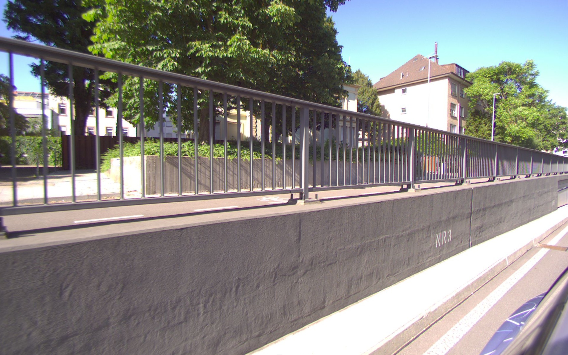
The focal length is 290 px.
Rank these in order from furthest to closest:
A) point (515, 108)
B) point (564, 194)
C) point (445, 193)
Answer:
point (515, 108) → point (564, 194) → point (445, 193)

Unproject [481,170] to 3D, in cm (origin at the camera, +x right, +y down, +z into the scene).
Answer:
(471, -8, 687)

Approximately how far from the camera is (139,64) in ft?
6.36

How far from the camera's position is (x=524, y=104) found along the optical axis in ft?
120

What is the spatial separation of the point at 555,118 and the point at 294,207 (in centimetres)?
6527

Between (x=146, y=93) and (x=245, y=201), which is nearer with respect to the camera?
(x=146, y=93)

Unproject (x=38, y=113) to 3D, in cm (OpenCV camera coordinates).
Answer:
(-4042, -977, 4916)

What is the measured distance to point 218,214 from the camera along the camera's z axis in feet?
18.0

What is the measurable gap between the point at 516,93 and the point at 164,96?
2145 inches

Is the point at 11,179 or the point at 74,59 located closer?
the point at 74,59

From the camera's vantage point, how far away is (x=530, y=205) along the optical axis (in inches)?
350

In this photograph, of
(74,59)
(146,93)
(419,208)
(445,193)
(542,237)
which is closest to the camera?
(74,59)

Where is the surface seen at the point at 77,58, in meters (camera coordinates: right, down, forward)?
(-1.19, -0.65, 1.72)

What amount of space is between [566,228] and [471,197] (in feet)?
19.8

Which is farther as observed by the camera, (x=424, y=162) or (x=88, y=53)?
(x=424, y=162)

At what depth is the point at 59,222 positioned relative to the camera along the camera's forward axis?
4.55 m

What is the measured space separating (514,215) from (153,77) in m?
9.00

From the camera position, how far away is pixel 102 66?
1.85 meters

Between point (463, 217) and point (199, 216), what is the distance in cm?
464

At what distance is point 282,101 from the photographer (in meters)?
2.85

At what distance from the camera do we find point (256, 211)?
5745 mm

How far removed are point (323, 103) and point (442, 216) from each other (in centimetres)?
279

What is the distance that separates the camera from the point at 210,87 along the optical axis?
2.31 m
